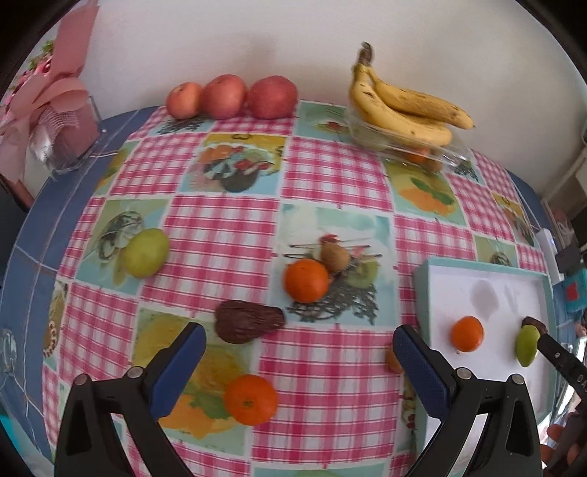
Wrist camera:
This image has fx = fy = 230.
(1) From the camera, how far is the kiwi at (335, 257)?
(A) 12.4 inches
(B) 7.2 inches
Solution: B
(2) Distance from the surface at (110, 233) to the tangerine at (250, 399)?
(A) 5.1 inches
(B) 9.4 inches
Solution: B
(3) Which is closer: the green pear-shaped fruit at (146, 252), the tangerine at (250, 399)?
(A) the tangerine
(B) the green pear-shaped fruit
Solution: A
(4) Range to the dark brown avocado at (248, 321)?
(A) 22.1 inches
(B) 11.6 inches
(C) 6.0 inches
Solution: C
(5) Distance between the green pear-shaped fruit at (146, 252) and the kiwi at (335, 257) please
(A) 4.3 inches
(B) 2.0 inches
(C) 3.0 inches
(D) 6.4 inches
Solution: D
